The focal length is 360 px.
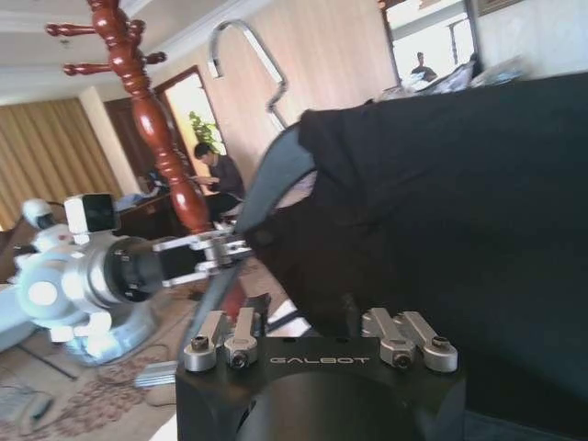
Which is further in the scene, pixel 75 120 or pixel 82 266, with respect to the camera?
pixel 75 120

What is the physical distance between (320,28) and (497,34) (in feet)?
5.34

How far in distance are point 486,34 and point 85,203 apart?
11.650 feet

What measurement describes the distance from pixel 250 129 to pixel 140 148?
5.311ft

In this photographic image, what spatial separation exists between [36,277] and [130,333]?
2239mm

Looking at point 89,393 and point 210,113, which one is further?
point 210,113

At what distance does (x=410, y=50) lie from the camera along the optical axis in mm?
3254

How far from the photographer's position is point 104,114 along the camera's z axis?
4.68m

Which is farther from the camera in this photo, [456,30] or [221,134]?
[221,134]

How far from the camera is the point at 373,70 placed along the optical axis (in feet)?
11.60

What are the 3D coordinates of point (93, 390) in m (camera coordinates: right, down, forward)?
(-1.145, 0.983, 2.078)

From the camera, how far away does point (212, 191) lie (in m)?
4.06

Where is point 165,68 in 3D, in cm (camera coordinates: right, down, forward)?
(-168.4, -210.4, 487.1)

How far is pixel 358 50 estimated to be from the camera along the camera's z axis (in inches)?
139.14

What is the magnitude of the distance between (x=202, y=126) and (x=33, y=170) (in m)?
2.14

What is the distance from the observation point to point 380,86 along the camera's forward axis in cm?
356.2

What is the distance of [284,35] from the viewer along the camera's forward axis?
385.6 centimetres

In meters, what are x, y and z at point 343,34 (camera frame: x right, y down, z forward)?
(0.532, -1.870, 3.548)

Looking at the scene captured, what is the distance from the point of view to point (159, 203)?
11.685ft

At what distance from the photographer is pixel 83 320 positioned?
38.4cm

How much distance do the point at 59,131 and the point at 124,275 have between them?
17.154 feet

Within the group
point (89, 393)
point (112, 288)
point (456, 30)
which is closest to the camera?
point (112, 288)

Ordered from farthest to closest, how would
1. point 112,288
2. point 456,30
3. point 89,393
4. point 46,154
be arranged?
point 46,154, point 456,30, point 89,393, point 112,288
